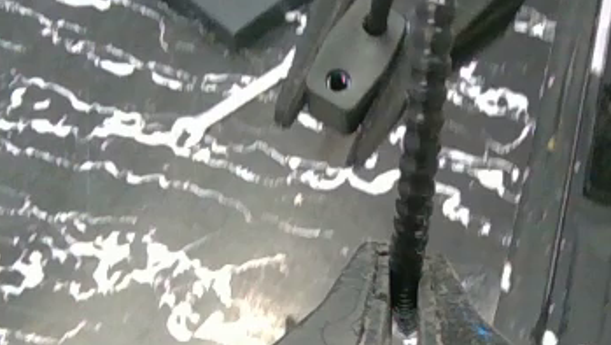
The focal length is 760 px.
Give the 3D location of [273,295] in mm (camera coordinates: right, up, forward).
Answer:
(-20, -86, 541)

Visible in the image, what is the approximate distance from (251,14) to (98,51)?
5.00 inches

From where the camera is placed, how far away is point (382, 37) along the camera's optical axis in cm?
21.5

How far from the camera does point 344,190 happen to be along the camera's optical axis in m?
0.58

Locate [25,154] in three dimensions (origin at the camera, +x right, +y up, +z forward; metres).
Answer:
(-0.205, 0.013, 0.596)

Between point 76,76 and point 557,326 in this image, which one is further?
point 76,76

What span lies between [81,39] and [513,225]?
1.257ft

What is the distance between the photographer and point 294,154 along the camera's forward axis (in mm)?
599

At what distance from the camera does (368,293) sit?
11.5cm

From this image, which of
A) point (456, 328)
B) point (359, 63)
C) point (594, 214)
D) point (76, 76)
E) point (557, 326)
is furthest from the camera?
point (76, 76)

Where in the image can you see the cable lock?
(429, 9)

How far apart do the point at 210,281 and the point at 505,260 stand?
0.21 meters

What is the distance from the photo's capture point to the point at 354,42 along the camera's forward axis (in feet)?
0.71

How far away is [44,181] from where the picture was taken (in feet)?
1.92

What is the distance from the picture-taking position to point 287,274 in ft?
1.80

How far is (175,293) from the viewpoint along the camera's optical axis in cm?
54.2

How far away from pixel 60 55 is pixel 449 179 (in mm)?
329

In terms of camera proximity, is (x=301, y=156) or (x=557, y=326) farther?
(x=301, y=156)
